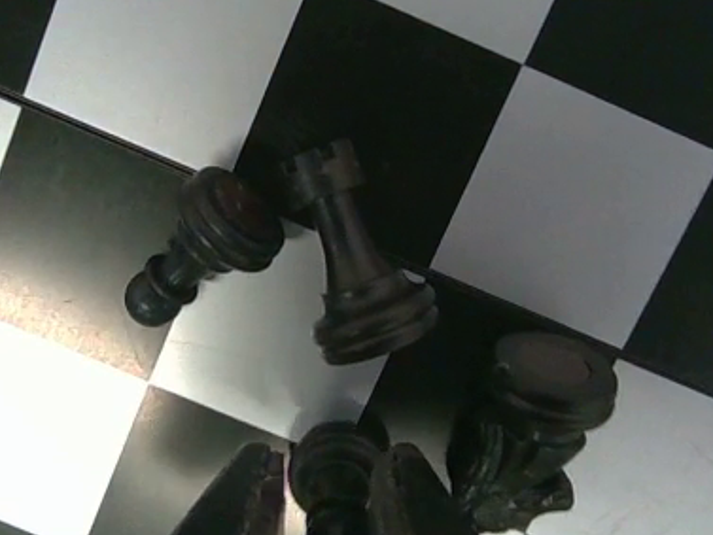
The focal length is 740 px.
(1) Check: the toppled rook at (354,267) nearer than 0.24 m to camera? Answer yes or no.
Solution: Yes.
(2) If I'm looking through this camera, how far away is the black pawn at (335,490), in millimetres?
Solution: Close to 100 mm.
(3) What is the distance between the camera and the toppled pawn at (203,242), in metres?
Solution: Roughly 0.094 m.
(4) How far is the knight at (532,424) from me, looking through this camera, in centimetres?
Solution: 10.1 cm from the camera.
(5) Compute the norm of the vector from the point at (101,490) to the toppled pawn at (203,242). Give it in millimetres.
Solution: Approximately 49 mm.
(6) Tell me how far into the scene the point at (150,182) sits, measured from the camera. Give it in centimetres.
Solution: Its depth is about 10.5 cm.
